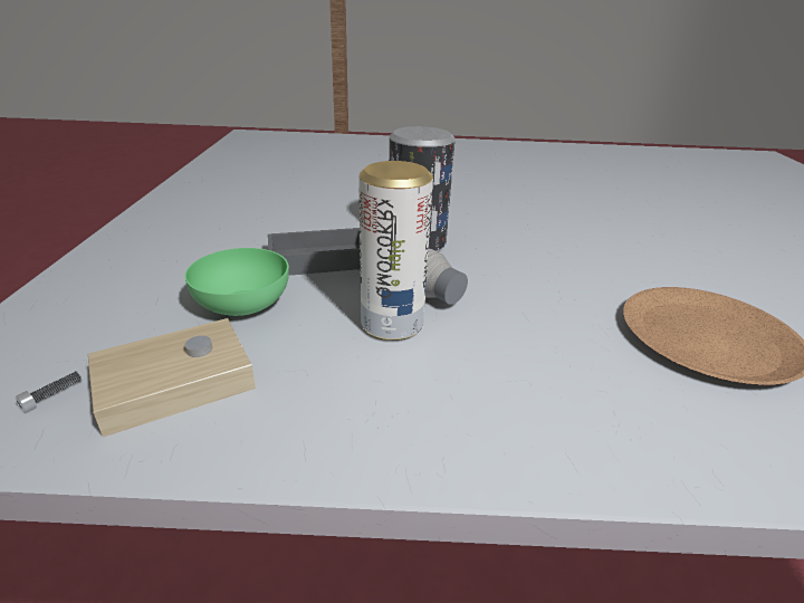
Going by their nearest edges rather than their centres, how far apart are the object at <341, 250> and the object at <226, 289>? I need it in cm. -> 1.2 cm.
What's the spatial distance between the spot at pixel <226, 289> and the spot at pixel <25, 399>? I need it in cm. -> 17.5 cm.
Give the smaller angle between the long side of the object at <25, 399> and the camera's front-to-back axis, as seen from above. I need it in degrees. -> 35 deg.
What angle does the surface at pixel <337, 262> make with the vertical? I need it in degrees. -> 0 deg.
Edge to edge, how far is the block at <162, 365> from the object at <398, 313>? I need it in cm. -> 9.8 cm.
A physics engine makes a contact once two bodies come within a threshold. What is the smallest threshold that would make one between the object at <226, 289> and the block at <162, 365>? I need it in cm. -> 1.3 cm.
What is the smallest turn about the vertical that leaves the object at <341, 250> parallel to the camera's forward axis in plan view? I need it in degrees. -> 75 deg.
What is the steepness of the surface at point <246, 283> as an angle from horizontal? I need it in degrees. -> 36 deg.
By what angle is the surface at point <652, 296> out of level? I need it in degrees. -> 28 deg.
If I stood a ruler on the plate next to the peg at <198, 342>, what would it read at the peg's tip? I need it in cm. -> 0.6 cm.
